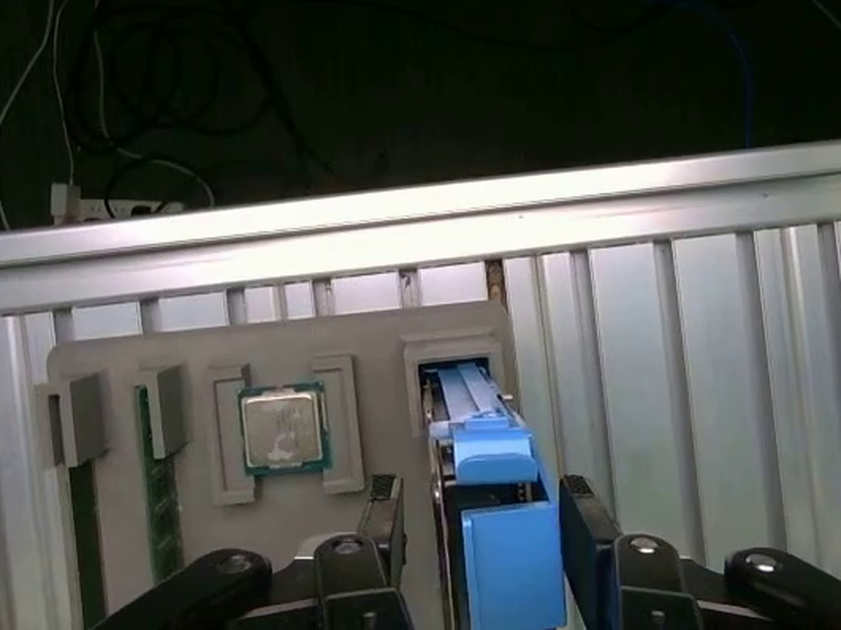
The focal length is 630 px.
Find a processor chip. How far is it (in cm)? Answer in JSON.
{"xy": [282, 417], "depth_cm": 26.6}
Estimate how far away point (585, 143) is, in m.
1.138
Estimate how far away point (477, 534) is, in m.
0.127
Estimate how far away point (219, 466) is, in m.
0.268
